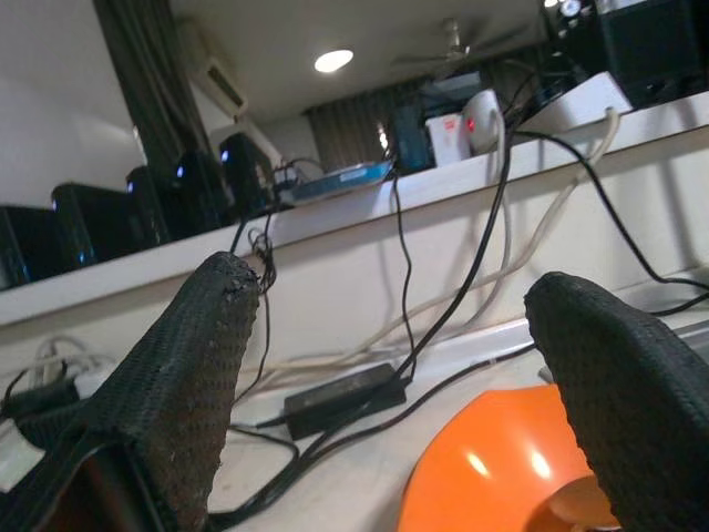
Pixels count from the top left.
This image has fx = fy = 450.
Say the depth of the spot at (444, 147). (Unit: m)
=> About 0.559 metres.
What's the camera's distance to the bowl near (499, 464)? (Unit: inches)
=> About 11.1 inches.
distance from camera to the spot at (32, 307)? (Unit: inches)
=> About 20.6 inches.
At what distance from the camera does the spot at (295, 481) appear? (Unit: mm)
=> About 397 millimetres.
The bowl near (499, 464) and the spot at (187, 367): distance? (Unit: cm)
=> About 27.0 centimetres.
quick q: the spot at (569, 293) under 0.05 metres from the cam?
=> No.
